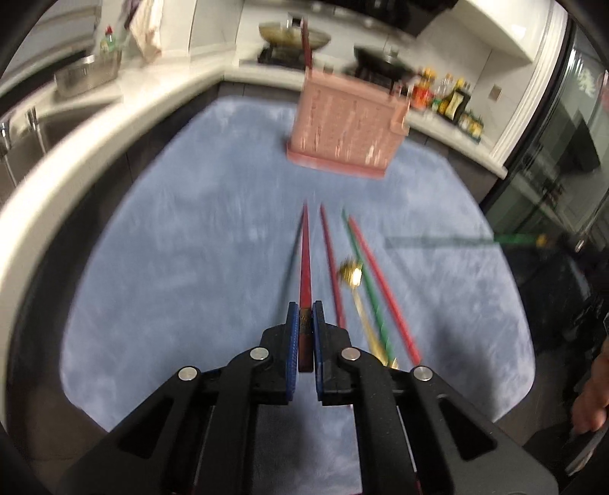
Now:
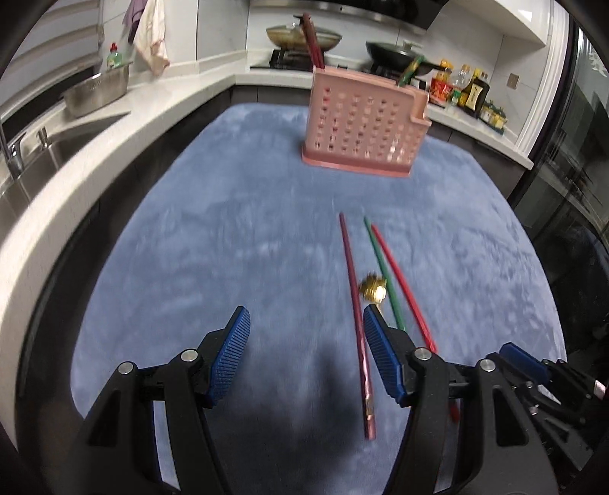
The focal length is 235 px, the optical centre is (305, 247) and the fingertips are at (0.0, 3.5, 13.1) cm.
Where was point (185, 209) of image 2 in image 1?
[178, 195]
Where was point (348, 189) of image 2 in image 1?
[328, 184]
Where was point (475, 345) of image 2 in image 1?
[441, 329]
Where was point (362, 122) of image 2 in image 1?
[345, 126]
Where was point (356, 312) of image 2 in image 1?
[336, 293]
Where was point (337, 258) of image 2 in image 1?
[318, 245]
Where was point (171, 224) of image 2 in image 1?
[164, 207]
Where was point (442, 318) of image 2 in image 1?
[411, 303]
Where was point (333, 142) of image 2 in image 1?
[317, 143]
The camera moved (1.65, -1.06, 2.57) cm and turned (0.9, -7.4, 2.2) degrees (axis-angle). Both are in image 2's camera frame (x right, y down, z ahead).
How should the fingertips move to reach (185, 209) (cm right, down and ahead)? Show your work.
In image 1: (178, 195)
Lens distortion: too large to triangulate
Estimated depth ~ 25.7 cm
Right of the camera ~ -14.6 cm
Down from the camera ~ -4.5 cm
Offset = (right, down, depth) - fingertips = (-14.6, -4.5, 25.7) - (0.0, 3.5, 13.1) = (-14.6, -8.0, 12.6) cm
Between the fingers? no
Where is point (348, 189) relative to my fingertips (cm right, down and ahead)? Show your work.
In image 1: (328, 184)
Lens distortion: small
With the camera's turn undone = (328, 184) rotated by (-0.9, 7.4, -2.2) degrees = (357, 185)
Disparity in x = 357 - 348 = 9 px, too small to triangulate
Estimated depth ~ 31.5 cm
Right of the camera ~ 6.0 cm
Down from the camera ~ -8.1 cm
Offset = (right, down, depth) - fingertips = (6.0, -8.1, 31.5) - (0.0, 3.5, 13.1) = (6.0, -11.6, 18.4) cm
Between the fingers? no
